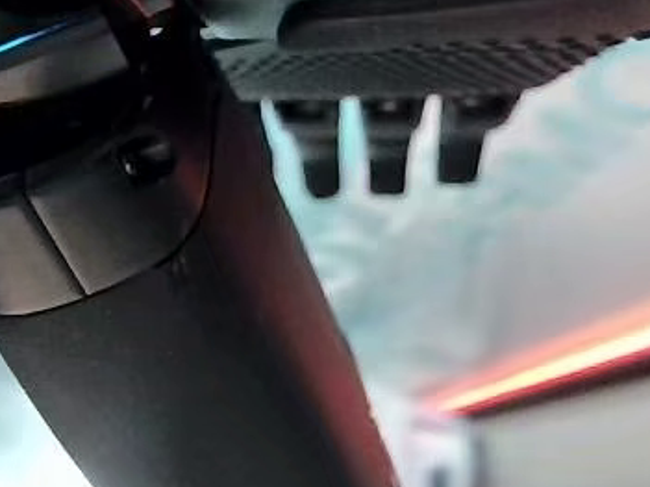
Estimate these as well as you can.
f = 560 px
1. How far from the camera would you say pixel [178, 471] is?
approx. 6.4 cm
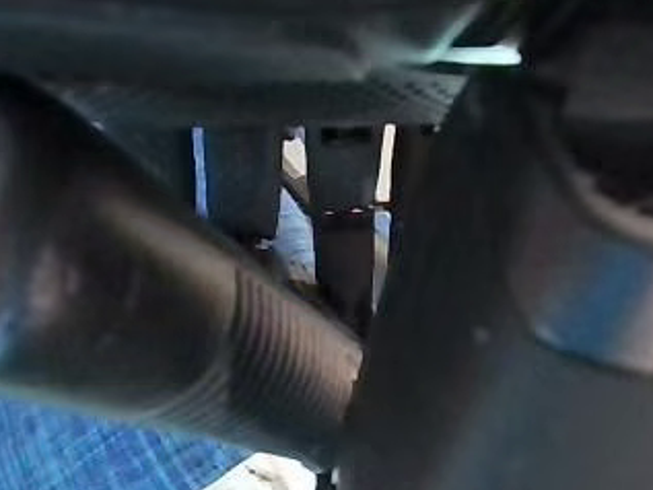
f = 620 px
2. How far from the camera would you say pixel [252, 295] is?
approx. 7.4 cm
